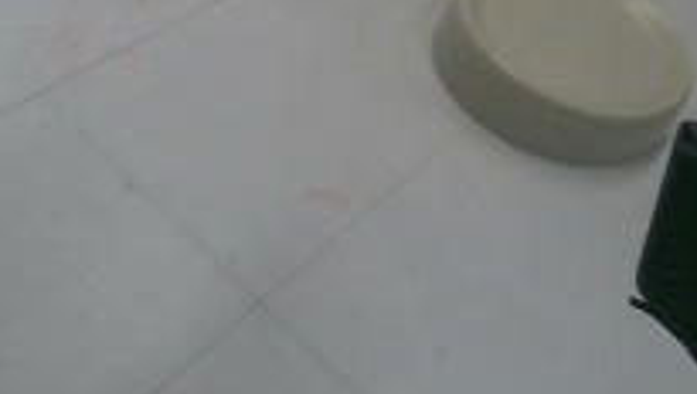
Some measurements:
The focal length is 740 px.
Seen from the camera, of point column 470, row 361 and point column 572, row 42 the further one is point column 572, row 42.
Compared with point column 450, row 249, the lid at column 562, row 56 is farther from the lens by 0.044 m.
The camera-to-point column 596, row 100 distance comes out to 0.248 m.
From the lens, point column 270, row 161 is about 0.216 m away.
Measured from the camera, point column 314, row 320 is 0.187 m away.
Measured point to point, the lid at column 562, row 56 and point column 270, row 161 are 0.108 m apart.
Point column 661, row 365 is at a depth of 0.210 m.
